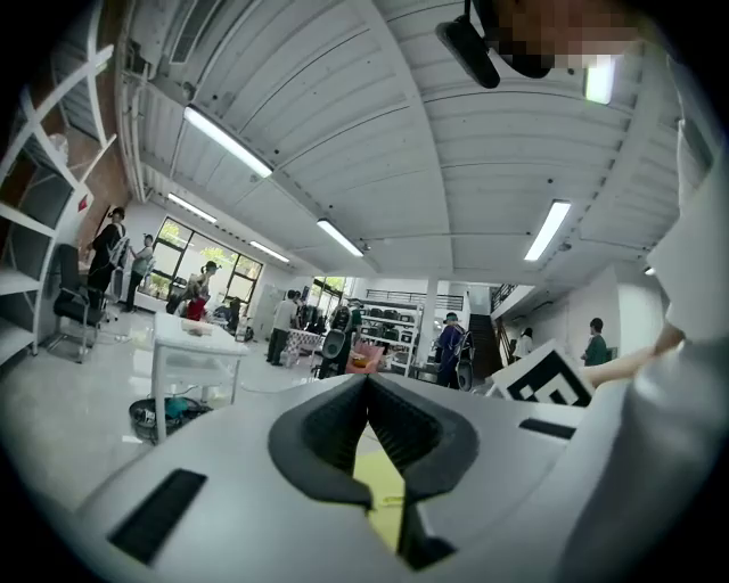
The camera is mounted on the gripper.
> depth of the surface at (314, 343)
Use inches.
approximately 149.9 in
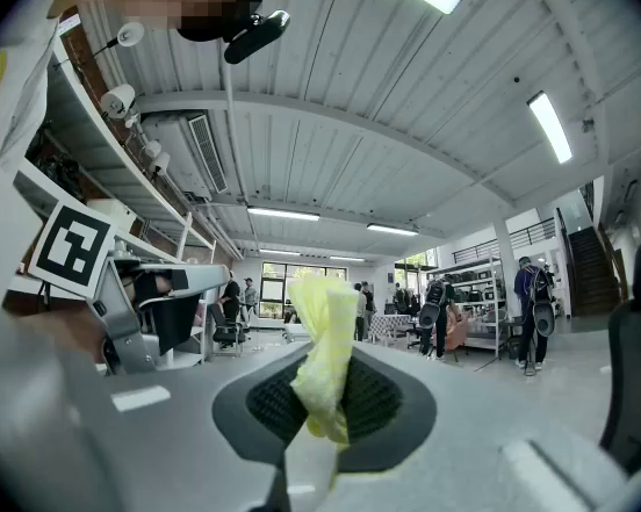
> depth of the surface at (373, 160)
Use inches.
approximately 77.9 in
